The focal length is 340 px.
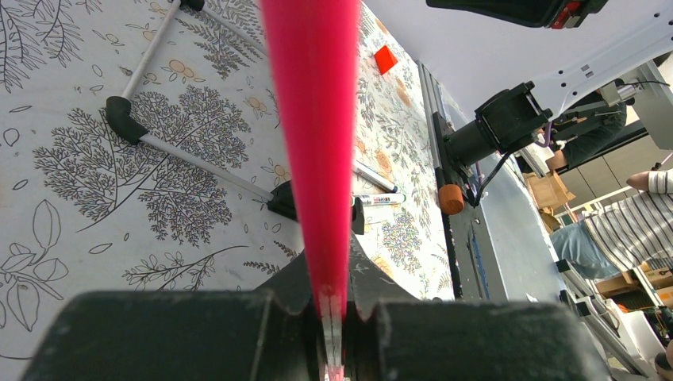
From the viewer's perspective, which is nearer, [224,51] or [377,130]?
[224,51]

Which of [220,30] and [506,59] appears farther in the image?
[506,59]

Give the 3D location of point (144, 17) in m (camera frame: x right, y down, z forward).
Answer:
(-0.128, -0.116, 0.222)

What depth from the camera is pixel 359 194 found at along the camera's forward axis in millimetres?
315

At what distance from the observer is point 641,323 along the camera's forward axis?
90.3cm

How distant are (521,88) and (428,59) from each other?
14.18 inches

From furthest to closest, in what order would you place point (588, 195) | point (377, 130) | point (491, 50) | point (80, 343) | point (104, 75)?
1. point (588, 195)
2. point (491, 50)
3. point (377, 130)
4. point (104, 75)
5. point (80, 343)

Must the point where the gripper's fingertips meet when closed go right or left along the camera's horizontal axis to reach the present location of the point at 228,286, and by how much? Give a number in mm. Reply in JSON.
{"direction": "left", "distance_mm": 55}

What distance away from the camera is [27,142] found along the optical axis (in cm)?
14.0

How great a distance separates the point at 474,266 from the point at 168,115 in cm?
38.2

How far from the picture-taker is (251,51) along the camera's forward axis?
29.5cm

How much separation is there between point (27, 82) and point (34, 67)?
11mm

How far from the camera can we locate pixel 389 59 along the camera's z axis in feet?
1.771

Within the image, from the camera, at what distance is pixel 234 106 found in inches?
9.67

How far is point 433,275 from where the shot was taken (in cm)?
34.3

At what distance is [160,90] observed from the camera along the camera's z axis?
0.205 meters

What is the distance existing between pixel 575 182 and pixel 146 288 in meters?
5.378

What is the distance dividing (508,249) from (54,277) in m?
0.603

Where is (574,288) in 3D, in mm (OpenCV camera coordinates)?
(563, 225, 804)

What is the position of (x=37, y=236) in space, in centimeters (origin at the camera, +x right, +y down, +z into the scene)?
(-11.5, 1.6, 12.9)

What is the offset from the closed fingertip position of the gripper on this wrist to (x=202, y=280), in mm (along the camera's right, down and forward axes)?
(-65, 24, 18)

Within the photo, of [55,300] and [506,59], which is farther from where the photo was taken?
[506,59]

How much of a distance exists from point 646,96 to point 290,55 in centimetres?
126.1

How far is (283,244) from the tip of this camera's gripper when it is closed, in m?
0.078

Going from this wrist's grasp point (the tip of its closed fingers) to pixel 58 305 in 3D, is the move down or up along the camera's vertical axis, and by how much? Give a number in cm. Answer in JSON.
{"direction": "down", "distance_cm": 2.2}

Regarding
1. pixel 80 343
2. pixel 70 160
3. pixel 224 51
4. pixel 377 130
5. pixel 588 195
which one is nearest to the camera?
pixel 80 343

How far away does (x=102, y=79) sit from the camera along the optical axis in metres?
0.179
